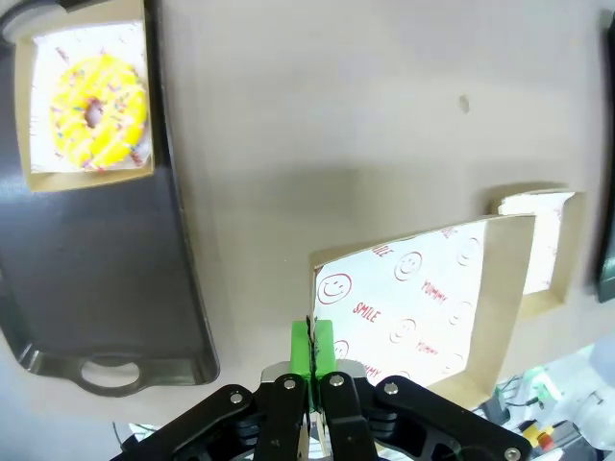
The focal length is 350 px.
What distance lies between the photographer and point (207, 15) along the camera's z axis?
24.0 cm

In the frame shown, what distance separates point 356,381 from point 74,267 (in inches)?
12.55

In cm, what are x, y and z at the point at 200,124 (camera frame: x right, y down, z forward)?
(-8.8, -9.2, 27.0)

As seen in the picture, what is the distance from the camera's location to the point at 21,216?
10.89 inches

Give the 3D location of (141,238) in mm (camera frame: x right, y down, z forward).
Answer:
(-151, 3, 295)

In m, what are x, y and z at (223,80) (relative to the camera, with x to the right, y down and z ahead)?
(-0.068, -0.127, 0.260)

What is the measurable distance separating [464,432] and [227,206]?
10.16 inches

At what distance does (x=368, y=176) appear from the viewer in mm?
296

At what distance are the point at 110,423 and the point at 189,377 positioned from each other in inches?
7.43

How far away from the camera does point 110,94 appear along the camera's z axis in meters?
0.22

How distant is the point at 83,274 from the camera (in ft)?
0.99

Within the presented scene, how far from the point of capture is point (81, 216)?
0.928 ft

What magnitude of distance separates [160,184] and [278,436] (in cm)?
25.3

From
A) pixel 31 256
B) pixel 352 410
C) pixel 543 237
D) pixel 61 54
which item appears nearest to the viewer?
pixel 352 410

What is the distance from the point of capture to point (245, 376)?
358 millimetres

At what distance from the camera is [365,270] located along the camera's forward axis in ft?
0.53

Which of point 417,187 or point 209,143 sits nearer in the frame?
point 209,143

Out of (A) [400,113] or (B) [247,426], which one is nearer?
(B) [247,426]

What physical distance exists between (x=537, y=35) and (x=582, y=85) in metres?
0.09

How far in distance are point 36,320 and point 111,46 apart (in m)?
0.32

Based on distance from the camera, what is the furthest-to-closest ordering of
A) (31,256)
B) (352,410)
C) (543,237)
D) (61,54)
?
(543,237), (31,256), (61,54), (352,410)

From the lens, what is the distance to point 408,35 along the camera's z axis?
256 millimetres

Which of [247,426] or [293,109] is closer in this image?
[247,426]
